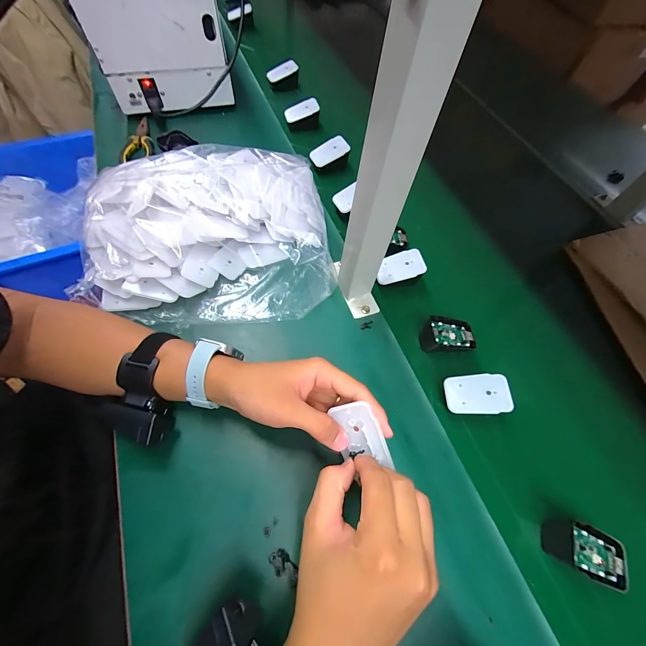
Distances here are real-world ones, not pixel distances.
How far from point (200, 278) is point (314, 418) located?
267 millimetres

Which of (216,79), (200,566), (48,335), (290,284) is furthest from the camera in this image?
(216,79)

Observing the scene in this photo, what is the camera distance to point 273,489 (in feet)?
1.03

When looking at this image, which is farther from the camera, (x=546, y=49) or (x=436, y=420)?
(x=546, y=49)

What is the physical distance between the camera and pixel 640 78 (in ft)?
3.79

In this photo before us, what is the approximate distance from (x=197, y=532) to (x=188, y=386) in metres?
0.14

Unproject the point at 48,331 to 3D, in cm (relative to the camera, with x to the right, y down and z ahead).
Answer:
(-28.4, 0.8, 31.1)

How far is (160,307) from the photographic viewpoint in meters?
0.40

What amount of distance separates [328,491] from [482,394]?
222 millimetres

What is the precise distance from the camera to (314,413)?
246 mm

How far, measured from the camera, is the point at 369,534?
7.24 inches

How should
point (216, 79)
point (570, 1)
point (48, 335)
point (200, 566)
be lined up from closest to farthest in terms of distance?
point (200, 566) < point (48, 335) < point (216, 79) < point (570, 1)

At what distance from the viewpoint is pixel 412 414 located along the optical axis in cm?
35.2

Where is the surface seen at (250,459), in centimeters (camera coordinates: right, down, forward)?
(-7.9, 15.0, 33.0)

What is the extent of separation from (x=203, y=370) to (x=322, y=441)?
0.435 ft

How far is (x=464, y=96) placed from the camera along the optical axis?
29.22 inches

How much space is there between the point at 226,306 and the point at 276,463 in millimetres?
211

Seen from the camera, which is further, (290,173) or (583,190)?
(583,190)

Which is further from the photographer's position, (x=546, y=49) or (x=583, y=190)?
(x=546, y=49)

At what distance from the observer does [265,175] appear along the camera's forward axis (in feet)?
1.46

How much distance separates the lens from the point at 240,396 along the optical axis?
0.26m

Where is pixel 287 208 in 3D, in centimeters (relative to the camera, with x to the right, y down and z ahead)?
(-5.2, -16.7, 43.9)

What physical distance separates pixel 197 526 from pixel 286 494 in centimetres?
9.0
